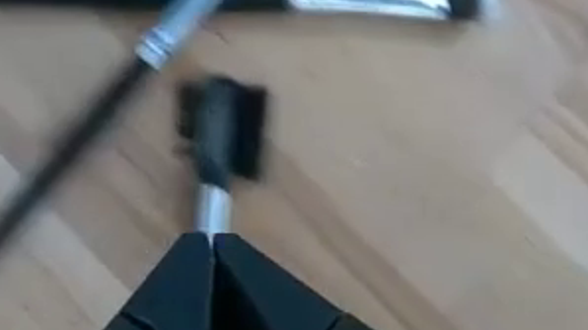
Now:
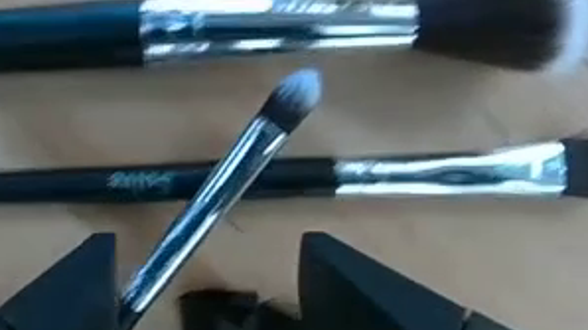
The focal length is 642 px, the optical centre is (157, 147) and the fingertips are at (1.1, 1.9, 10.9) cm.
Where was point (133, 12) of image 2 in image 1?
out of view
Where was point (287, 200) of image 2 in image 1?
[254, 15]
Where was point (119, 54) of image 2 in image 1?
out of view
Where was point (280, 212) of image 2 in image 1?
[250, 25]
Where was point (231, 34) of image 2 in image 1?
out of view
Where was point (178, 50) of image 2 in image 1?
out of view
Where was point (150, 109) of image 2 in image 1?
out of view
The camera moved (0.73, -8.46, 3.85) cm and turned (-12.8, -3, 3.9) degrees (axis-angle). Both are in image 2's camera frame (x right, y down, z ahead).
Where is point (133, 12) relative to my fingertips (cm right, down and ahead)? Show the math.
In image 1: out of view, so can't triangulate
Depth by eye ≈ 11.1 cm
Right of the camera = (x − centre x) × depth ÷ focal length = (133 − 157) × 11.1 ÷ 642 = -0.4 cm
Down from the camera = (y − centre y) × depth ÷ focal length = (12 − 147) × 11.1 ÷ 642 = -2.3 cm
Offset = (right, down, depth) − fingertips = (-0.4, -2.3, 11.1) − (1.1, 1.9, 10.9) = (-1.5, -4.2, 0.2) cm
Would closing now pinch that exact spot? no
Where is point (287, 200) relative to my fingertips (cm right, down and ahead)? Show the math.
In image 1: (254, 15)
Lens distortion: small
Without the rotation = (254, 15) rotated by (12.8, 3, -3.9) degrees = (282, -155)
Parallax in y = -155 − 200 = -355 px
Pixels from centre = -155 − 147 = -302 px
Depth = (focal length × move down − pixels from centre × move ahead) ÷ parallax = (642 × (-8.46) − (-302) × 3.85) ÷ (-355) = (-5431.32 − (-1162.7)) ÷ (-355) = -4268.62 ÷ (-355) = 12.0 cm
Right of the camera = (x − centre x) × depth ÷ focal length = (287 − 157) × 12.0 ÷ 642 = 2.4 cm
Down from the camera = (y − centre y) × depth ÷ focal length = (200 − 147) × 12.0 ÷ 642 = 1.0 cm
Offset = (right, down, depth) − fingertips = (2.4, 1.0, 12.0) − (1.1, 1.9, 10.9) = (1.3, -0.9, 1.1) cm
Would closing now pinch that exact spot? maybe
